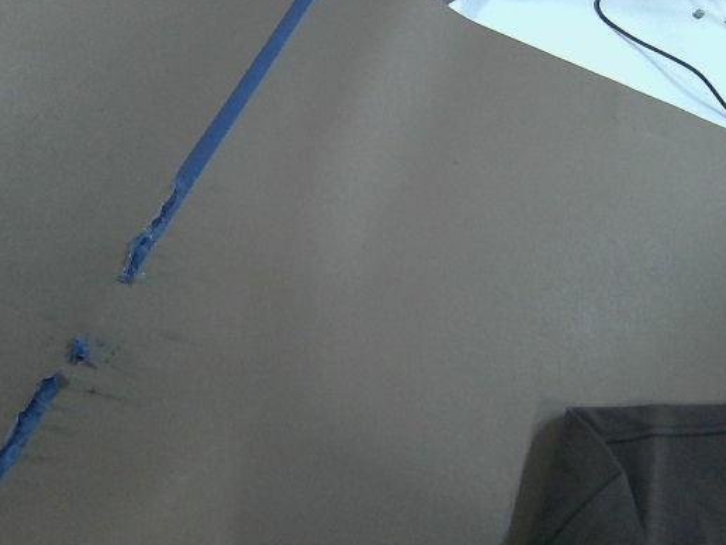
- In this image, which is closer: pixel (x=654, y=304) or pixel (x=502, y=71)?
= pixel (x=654, y=304)
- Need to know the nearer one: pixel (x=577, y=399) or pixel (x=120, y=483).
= pixel (x=120, y=483)
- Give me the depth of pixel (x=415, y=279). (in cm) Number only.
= 31.8
